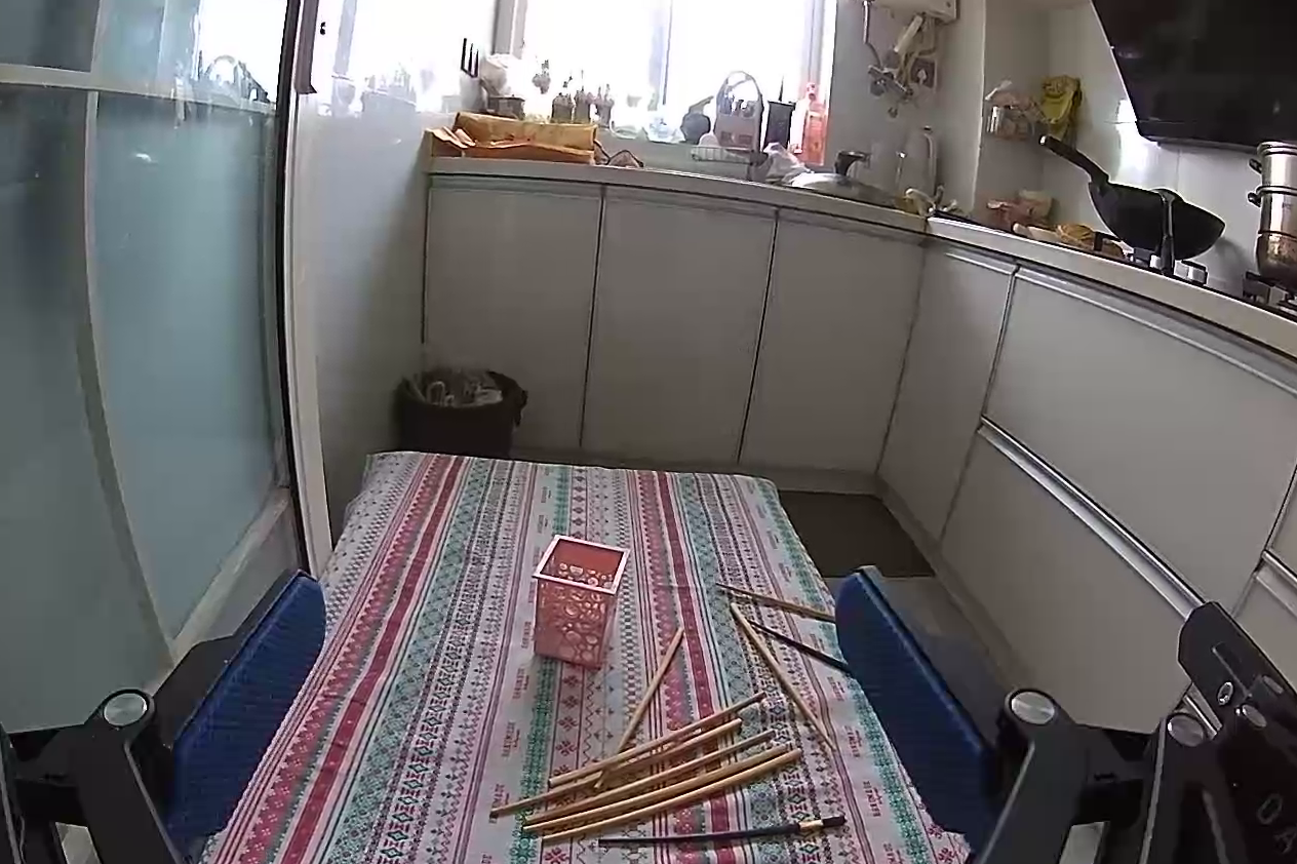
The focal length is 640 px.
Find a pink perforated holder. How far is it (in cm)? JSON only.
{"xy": [578, 598], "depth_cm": 55.2}
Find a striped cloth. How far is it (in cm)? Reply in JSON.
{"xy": [422, 757], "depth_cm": 44.9}
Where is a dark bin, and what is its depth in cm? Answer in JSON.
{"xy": [460, 413], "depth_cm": 126.0}
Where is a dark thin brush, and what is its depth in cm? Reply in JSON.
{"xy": [720, 836], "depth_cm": 39.5}
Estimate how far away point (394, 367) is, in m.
1.272
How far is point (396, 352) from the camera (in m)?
1.282
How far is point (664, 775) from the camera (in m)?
0.451
